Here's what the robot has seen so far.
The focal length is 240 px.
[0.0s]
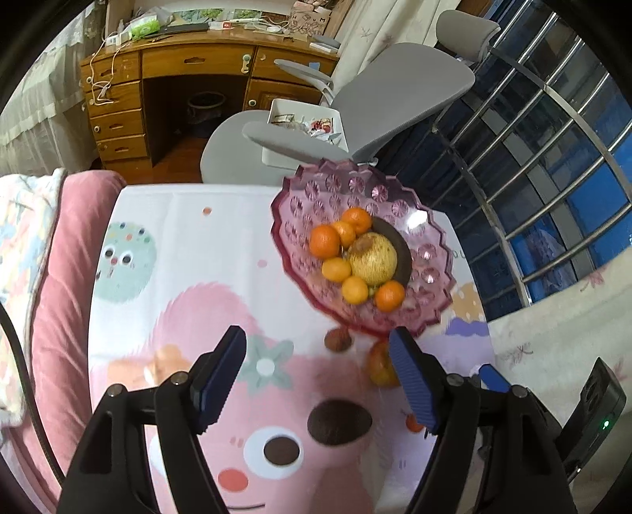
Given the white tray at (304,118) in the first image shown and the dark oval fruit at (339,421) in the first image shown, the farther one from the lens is the white tray.
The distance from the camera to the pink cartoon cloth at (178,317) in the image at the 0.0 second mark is 9.6 inches.
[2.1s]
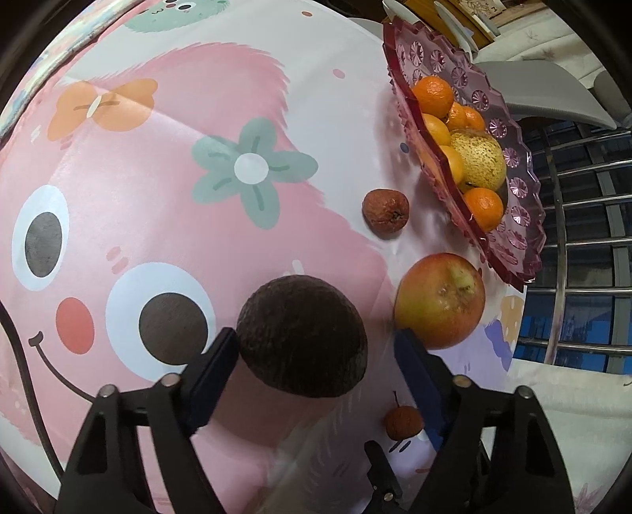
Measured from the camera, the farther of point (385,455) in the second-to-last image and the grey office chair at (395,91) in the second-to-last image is the grey office chair at (395,91) in the second-to-last image.
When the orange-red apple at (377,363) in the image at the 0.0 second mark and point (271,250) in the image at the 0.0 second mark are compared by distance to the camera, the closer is the orange-red apple at (377,363) in the image at the 0.0 second mark.
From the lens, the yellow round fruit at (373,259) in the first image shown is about 11.2 inches away.
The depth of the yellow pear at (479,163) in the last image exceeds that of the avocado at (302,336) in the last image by 2.3 inches.
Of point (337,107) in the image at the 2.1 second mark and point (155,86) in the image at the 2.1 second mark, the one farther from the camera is point (337,107) in the image at the 2.1 second mark.
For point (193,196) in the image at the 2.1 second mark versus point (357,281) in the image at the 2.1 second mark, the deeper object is point (357,281) in the image at the 2.1 second mark.
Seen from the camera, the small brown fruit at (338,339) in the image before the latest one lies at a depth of 10.5 inches.
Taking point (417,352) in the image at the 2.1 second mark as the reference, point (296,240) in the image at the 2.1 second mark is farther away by 2.2 inches.
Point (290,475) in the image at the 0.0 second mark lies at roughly 7.9 inches from the camera.
